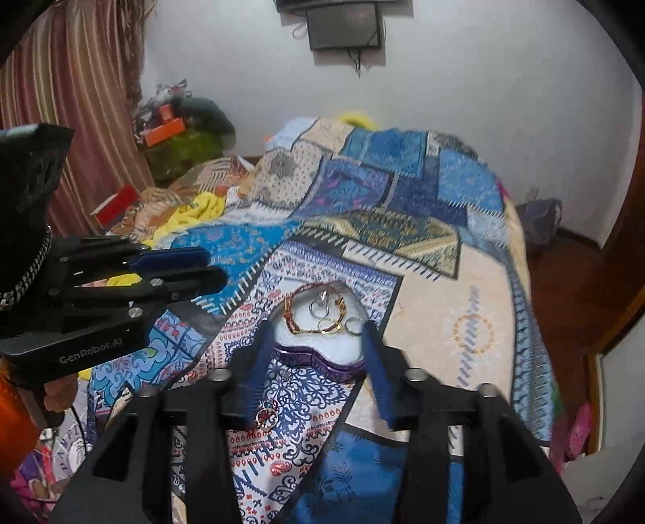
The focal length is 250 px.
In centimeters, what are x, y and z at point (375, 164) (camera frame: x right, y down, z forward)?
(18.1, -30.1, 67.6)

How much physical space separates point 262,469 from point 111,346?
0.156 meters

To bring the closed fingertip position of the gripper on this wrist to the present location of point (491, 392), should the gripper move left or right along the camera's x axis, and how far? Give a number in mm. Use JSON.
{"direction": "right", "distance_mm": 61}

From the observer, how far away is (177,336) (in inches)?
10.10

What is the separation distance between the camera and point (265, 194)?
2.028 ft

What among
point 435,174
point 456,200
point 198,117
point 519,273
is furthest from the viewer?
point 198,117

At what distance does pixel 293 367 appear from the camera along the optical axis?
0.753 ft

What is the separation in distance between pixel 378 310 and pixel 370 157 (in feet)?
1.887

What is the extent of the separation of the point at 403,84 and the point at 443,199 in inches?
38.16

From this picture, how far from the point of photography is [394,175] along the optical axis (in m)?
0.623

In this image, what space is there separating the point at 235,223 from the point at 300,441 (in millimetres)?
510

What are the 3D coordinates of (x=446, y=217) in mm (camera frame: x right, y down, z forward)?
(315, -115, 523)

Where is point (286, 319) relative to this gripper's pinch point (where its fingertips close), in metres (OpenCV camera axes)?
(-0.027, 0.014, 0.105)

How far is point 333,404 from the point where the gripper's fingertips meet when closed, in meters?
0.108

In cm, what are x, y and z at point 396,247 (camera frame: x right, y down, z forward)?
(11.4, -2.6, 33.0)

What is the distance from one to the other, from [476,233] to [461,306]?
315mm

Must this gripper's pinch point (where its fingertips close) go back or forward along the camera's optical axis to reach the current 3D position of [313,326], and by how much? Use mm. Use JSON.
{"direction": "forward", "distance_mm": 107}

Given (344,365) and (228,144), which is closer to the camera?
(344,365)

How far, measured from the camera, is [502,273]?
29.9 cm

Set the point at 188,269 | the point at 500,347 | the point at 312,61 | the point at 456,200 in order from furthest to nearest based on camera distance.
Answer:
the point at 312,61 → the point at 456,200 → the point at 500,347 → the point at 188,269

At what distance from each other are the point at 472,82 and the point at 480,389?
152.6 cm

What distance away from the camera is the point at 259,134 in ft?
5.182

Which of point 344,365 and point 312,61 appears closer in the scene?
point 344,365

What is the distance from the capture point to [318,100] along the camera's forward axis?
1286 mm

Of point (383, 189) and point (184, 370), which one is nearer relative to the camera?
point (184, 370)

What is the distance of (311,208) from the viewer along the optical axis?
55.1 centimetres

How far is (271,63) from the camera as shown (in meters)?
1.168
